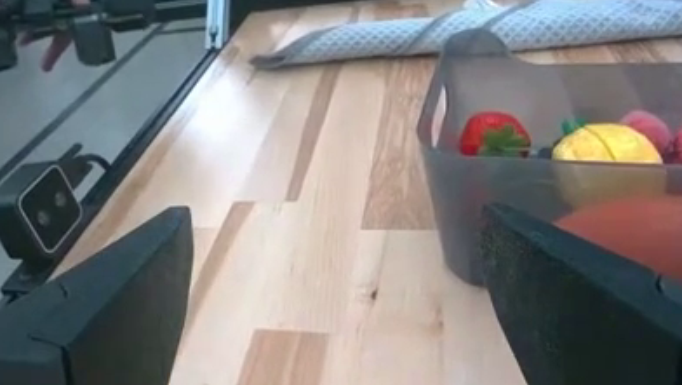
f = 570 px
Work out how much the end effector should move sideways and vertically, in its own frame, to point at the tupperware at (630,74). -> Right: 18.3 cm; down: 2.6 cm.
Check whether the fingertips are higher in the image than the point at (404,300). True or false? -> True.
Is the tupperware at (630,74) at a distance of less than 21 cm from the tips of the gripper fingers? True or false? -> False.
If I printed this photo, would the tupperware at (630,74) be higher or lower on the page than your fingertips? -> Higher.
